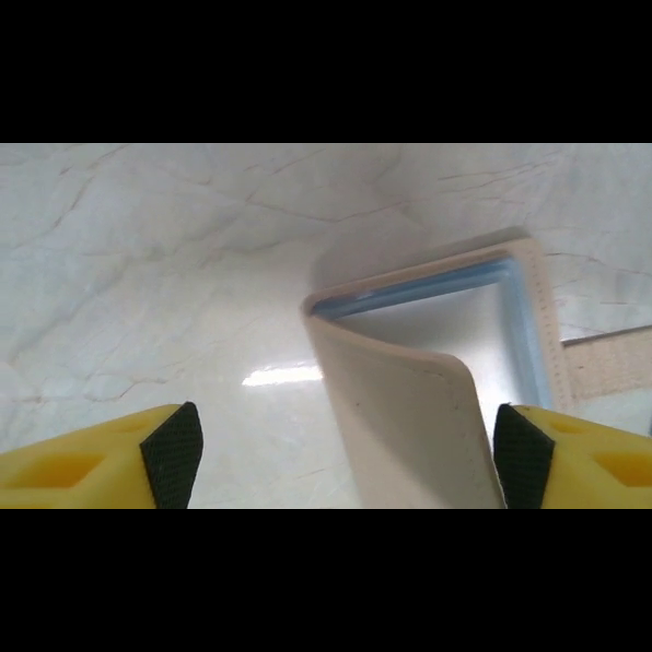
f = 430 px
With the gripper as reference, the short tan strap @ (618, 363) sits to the right.
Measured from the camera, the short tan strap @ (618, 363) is 14.9 cm away.
